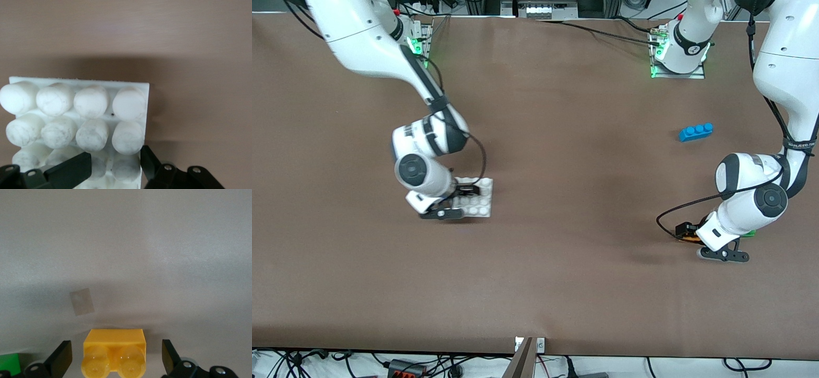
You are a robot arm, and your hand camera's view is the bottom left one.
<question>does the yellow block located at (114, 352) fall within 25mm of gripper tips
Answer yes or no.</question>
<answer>Yes</answer>
